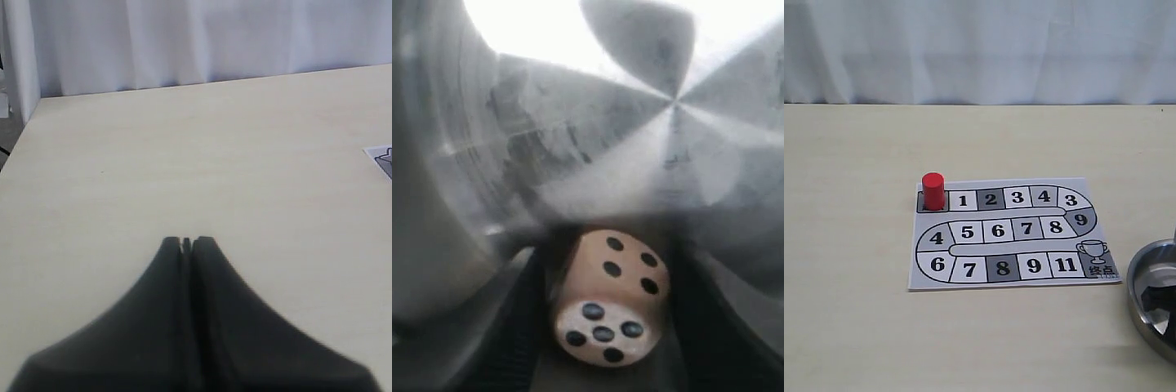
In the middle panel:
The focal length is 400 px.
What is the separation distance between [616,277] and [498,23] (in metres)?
0.077

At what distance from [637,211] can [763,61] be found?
5.6 centimetres

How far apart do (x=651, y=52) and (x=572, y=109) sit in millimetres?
27

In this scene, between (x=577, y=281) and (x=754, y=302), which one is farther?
(x=577, y=281)

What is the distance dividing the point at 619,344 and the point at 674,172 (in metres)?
0.051

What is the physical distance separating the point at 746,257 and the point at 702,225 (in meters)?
0.018

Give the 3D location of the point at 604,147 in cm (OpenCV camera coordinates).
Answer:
(0.5, -1.5, 12.1)

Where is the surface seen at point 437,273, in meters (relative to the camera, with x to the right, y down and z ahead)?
(-0.043, 0.022, 0.118)

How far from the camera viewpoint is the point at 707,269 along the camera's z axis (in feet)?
0.315

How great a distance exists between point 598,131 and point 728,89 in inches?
1.51

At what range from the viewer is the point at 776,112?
111 mm

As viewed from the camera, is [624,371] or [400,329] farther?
[624,371]

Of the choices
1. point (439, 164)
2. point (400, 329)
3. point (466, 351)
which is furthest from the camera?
point (439, 164)

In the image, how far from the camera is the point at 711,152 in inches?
4.64

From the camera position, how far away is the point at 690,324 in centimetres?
10.1

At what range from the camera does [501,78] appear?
117 mm

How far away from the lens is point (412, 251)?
0.114 m

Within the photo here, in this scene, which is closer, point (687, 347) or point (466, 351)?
point (466, 351)

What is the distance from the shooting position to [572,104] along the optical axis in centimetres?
11.7

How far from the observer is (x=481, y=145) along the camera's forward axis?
125 mm

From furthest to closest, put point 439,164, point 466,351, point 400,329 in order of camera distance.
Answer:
point 439,164 → point 400,329 → point 466,351

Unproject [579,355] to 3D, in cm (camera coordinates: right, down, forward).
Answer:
(-0.2, 4.4, 11.4)

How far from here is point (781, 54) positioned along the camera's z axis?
106mm
